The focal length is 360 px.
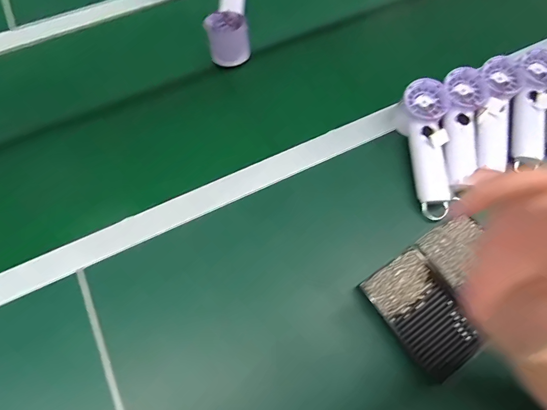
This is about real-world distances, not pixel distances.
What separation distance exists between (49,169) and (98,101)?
16.0 centimetres

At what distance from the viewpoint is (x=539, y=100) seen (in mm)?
505

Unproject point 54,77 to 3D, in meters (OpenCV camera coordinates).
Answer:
(-0.406, -0.238, 0.684)

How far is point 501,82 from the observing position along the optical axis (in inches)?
20.48

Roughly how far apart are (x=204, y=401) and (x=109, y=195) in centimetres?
45.3

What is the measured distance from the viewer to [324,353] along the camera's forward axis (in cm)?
75.4

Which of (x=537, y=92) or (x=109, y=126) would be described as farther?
(x=109, y=126)

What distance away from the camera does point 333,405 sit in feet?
2.36

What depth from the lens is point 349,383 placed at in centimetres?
72.9

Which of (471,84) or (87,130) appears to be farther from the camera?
(87,130)

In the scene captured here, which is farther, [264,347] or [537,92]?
[264,347]

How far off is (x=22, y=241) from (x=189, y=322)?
33.9cm

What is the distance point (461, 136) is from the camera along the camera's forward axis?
49.9cm

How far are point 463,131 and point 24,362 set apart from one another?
0.74 metres

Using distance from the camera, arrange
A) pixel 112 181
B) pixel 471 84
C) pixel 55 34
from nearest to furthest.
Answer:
1. pixel 471 84
2. pixel 55 34
3. pixel 112 181

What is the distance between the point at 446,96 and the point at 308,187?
0.33 meters

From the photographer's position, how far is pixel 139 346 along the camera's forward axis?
684mm

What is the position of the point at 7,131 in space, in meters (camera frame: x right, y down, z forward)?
(-0.475, -0.131, 0.663)

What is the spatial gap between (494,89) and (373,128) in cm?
18.0

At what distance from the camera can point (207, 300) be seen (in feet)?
2.52

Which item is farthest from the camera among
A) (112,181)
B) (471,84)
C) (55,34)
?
(112,181)

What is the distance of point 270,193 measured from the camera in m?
0.77

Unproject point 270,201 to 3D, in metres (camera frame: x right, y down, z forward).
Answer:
(-0.004, -0.007, 0.778)
